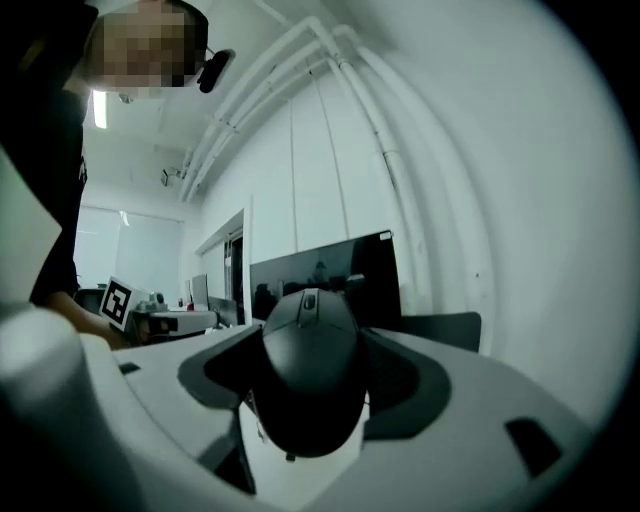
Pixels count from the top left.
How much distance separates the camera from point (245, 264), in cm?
Approximately 109.0 cm

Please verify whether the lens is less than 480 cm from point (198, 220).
Yes

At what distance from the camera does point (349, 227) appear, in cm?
Approximately 63.7 cm

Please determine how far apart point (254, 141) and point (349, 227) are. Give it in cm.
Approximately 145.9 cm

